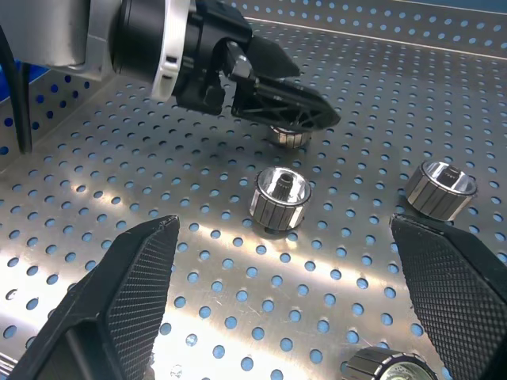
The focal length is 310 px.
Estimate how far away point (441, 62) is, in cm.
35.9
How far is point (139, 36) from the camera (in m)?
0.161
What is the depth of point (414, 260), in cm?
9.0
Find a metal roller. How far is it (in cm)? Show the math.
Pixel: (282, 194)
Endpoints: (255, 190), (305, 207)
Span in the image = sqrt((305 - 255)^2 + (207 - 190)^2) = 53 px
True span ≈ 3.3 cm
Distance from the camera = focal length * true span / span in the image = 310 * 3.3 / 53 = 19.3 cm
